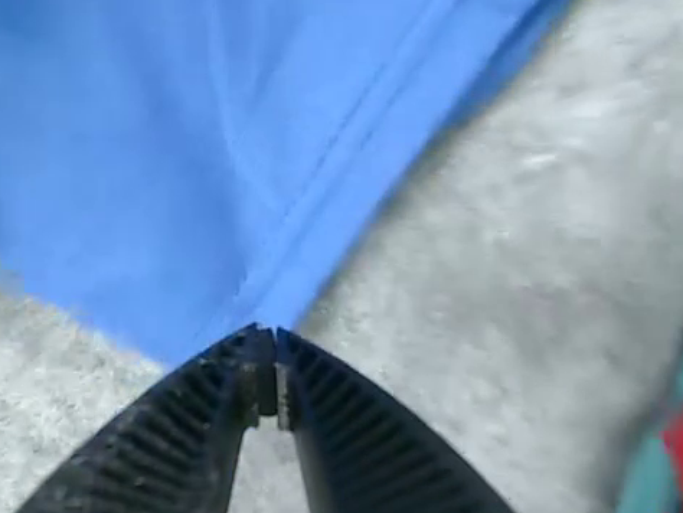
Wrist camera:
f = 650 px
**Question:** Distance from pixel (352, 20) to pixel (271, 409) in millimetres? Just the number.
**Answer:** 85

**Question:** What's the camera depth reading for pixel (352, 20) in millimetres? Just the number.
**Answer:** 144

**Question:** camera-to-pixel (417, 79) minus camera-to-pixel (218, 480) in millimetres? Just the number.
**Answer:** 50

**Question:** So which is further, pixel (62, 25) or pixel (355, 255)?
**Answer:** pixel (355, 255)

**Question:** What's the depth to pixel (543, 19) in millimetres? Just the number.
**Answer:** 145

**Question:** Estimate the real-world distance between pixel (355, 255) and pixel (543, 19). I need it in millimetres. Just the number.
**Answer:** 69

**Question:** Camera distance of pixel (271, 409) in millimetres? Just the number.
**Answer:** 129

